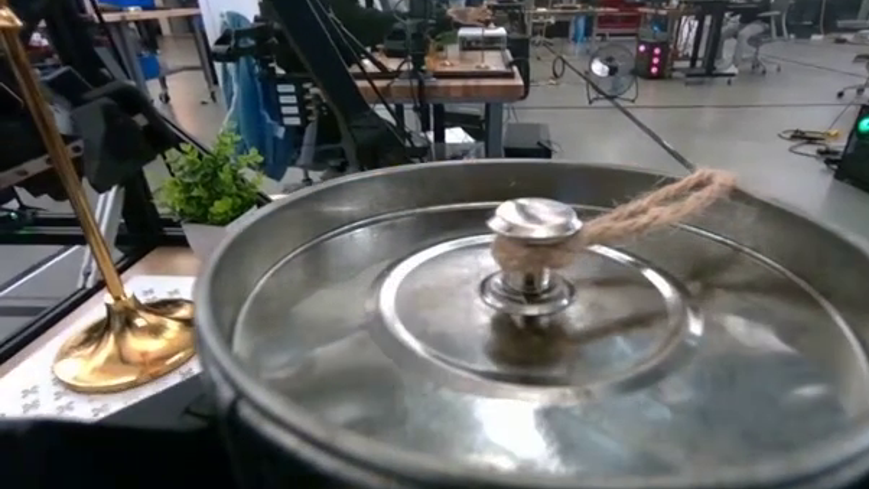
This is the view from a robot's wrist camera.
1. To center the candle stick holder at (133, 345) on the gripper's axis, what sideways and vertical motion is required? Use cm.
16.3 cm to the left, then 6.3 cm down
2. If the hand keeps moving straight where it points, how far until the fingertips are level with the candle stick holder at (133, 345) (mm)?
Approximately 92 mm
